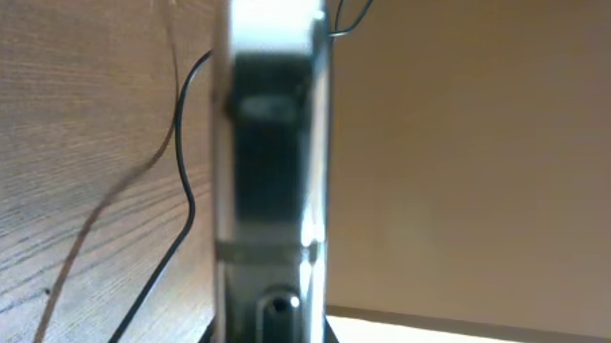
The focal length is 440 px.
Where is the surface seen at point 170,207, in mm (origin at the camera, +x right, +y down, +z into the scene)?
(-107, 29, 341)

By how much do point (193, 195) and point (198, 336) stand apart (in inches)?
5.49

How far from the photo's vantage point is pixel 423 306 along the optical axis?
0.98 metres

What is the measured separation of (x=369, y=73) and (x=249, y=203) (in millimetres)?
894

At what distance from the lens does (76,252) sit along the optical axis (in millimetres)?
225

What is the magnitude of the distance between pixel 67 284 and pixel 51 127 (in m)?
0.08

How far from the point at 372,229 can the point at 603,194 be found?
44.9 cm

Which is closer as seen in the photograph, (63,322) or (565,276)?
(63,322)

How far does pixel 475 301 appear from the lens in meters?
0.95

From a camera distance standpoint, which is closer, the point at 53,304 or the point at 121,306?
the point at 53,304

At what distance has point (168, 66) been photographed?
331mm

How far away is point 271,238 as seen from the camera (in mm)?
62

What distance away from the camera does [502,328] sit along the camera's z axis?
3.076 feet

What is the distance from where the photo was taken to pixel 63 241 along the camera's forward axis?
0.22 metres

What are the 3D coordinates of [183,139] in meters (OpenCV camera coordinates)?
(-0.103, -0.027, 0.361)

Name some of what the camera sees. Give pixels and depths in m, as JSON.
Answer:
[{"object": "phone", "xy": [272, 155], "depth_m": 0.059}]

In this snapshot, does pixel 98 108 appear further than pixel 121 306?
No

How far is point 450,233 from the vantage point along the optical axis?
0.94m
